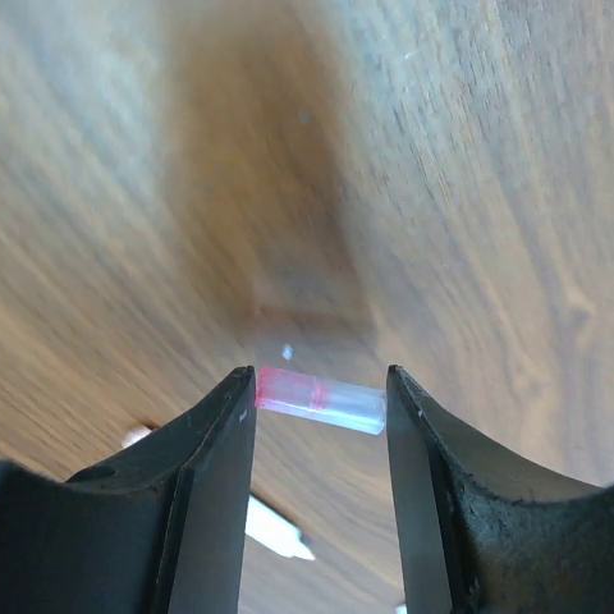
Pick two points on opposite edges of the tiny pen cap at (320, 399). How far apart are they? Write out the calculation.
Real span ≈ 1.2 cm
Endpoints: (316, 420), (325, 379)
Span in pixels = √((325 − 316)² + (420 − 379)²) = 42 px
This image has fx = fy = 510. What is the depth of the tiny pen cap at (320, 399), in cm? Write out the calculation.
Distance from the camera = focal length × real span ÷ span in pixels = 510 × 1.2 ÷ 42 = 14.6 cm
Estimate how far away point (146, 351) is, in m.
0.155
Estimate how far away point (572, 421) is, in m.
0.204
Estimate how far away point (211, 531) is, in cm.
8.2
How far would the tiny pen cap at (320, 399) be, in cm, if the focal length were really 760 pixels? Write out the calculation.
Distance from the camera = focal length × real span ÷ span in pixels = 760 × 1.2 ÷ 42 = 21.7 cm
